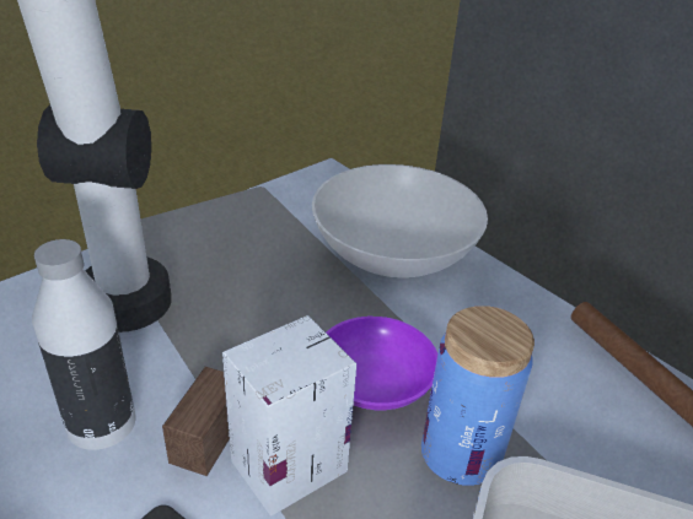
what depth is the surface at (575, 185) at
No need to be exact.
Roughly 38 inches from the viewpoint.
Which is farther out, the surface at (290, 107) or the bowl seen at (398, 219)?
Farther: the surface at (290, 107)
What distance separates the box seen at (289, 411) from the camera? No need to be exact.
18 inches or so.
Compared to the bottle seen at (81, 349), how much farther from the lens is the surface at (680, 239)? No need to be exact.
The gap is 15 inches.
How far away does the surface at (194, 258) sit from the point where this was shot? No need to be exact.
The depth is 30 inches.
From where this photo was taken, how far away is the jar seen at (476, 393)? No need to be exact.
Maybe 19 inches.
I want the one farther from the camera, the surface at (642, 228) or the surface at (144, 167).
Looks like the surface at (642, 228).
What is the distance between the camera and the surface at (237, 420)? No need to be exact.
About 20 inches.
